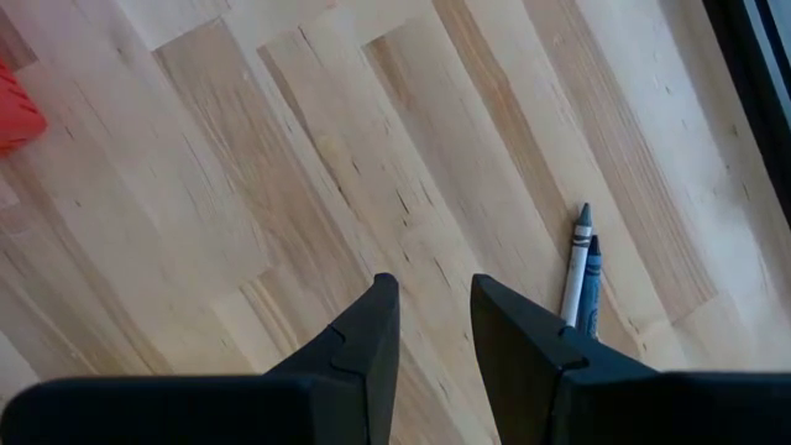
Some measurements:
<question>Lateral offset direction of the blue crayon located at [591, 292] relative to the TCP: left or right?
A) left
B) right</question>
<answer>B</answer>
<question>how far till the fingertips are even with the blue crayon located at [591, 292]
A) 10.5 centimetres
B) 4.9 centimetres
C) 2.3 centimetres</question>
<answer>A</answer>
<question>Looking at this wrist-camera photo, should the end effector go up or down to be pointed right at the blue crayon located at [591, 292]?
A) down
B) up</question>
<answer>A</answer>
